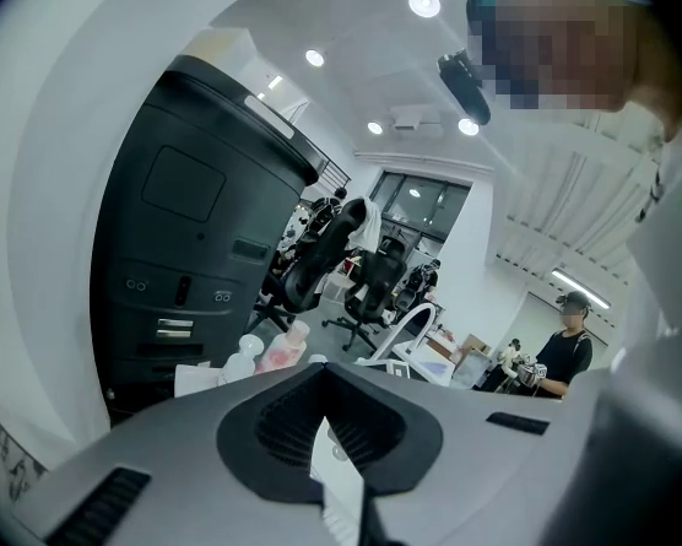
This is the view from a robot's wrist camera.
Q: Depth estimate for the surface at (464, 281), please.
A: Approx. 4.161 m.
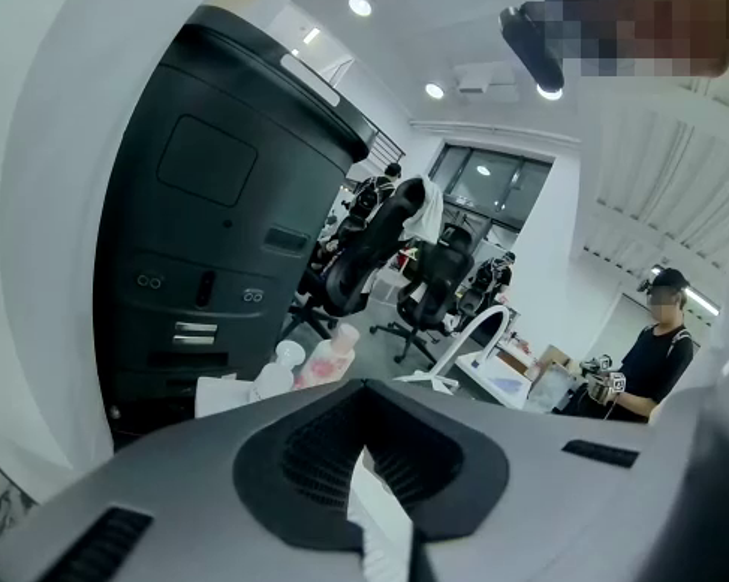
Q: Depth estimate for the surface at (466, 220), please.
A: Approx. 5.294 m.
